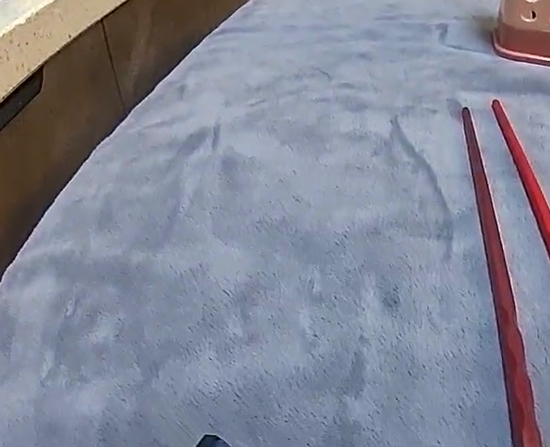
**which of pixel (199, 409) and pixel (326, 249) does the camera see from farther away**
pixel (326, 249)

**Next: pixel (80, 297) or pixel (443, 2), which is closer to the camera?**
pixel (80, 297)

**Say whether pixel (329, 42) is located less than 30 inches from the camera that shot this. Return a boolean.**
True

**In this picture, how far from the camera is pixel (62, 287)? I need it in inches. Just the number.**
8.6

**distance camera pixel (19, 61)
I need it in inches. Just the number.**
13.0

